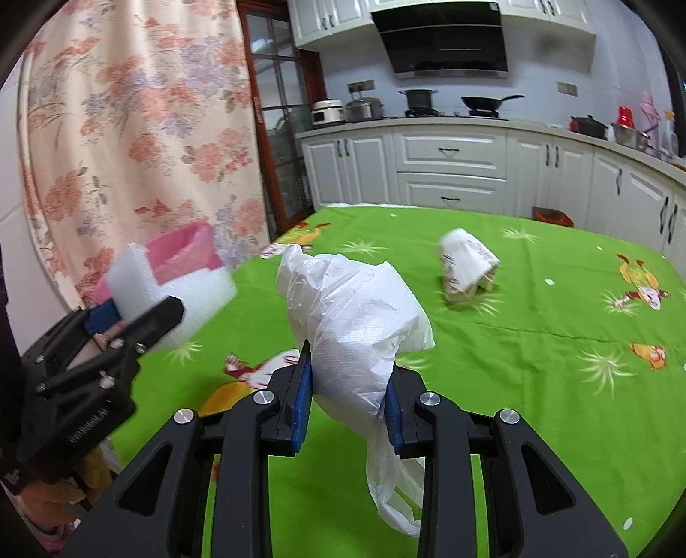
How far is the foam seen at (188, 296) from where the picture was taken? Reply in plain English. The camera depth at the foam seen at (188, 296) is 146 mm.
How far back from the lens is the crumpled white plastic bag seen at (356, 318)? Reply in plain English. From where the picture was taken, the crumpled white plastic bag seen at (356, 318) is about 102 mm away.
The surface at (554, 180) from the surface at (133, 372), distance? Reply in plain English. The actual distance between the surface at (554, 180) and the surface at (133, 372) is close to 1815 mm.
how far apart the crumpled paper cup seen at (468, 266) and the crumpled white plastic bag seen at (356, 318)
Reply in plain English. The real-world distance between the crumpled paper cup seen at (468, 266) and the crumpled white plastic bag seen at (356, 318) is approximately 186 mm.
